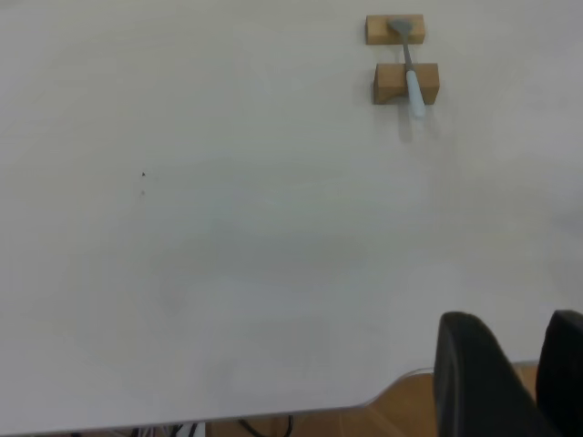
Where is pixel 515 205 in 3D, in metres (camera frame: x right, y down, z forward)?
(0.206, -0.019, 0.534)

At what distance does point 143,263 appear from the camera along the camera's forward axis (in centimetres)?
51.4

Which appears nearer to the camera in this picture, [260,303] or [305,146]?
[260,303]

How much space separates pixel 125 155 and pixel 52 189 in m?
0.077

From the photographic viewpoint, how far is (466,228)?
524 millimetres

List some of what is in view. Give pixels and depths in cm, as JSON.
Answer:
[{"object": "spoon", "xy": [410, 68], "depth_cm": 57.1}]

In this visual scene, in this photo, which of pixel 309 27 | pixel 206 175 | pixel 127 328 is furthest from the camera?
pixel 309 27

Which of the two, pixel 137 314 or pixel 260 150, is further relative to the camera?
pixel 260 150

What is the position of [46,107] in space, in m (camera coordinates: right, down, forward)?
(-0.265, -0.124, 0.596)

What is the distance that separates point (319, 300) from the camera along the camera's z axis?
1.622 ft

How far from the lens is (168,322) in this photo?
48.8cm

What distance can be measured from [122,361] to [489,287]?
1.063 feet

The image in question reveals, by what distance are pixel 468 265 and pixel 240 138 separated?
25.6 cm

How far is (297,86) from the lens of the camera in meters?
0.603

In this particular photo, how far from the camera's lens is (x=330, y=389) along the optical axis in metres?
0.460

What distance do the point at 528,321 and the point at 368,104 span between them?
268 mm

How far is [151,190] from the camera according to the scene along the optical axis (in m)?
0.548

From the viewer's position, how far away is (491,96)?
1.945 ft
